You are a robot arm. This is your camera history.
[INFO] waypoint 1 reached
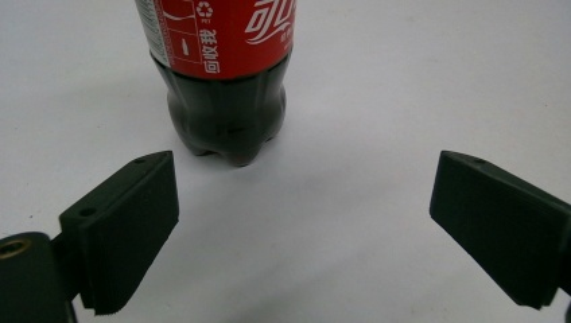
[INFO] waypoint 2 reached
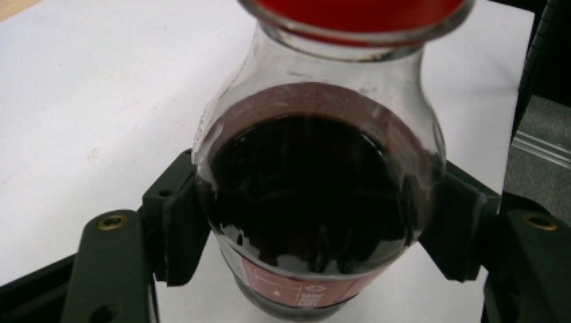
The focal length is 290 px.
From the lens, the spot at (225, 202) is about 0.073m away.
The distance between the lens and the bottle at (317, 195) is 0.064m.
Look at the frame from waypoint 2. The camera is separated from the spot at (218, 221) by 0.077m.
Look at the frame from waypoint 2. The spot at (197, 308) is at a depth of 0.162m.
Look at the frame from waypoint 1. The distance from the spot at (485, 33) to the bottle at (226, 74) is 0.273m.
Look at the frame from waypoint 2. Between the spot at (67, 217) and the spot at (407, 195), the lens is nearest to the spot at (407, 195).
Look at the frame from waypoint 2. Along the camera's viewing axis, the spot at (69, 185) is 0.201m out.
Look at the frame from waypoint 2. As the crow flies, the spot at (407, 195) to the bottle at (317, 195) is 0.022m.
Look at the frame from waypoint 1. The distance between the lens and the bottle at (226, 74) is 0.116m.
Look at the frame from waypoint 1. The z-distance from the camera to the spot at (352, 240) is 0.145m.
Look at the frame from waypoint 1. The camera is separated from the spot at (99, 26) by 0.224m.
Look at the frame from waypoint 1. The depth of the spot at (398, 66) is 0.227m.
